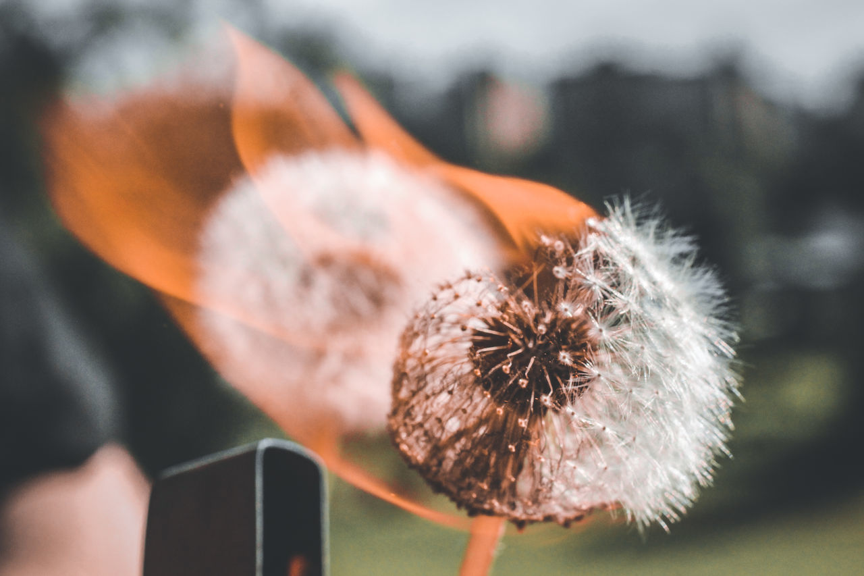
Please report the distance between the lens and the dark rectangular device at 240,515. [mm] Answer in JSON. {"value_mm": 115}
Quick one: depth of the brown seed head center at 530,357, in mm? Answer in JSON. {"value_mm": 122}
If I'm looking through this camera, how far away is the dandelion seed at 576,379, in mm? Answer in JSON. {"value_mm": 122}
Camera distance of the spot at 553,413, in mm? Answer in JSON. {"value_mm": 123}
Give the 3D distance separating the dark rectangular device at 240,515 and the dandelion seed at 576,379. [mm] Answer in JSON. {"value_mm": 45}
What depth would a depth sensor at the camera report for the spot at 663,319, in mm? Answer in JSON. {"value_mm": 126}
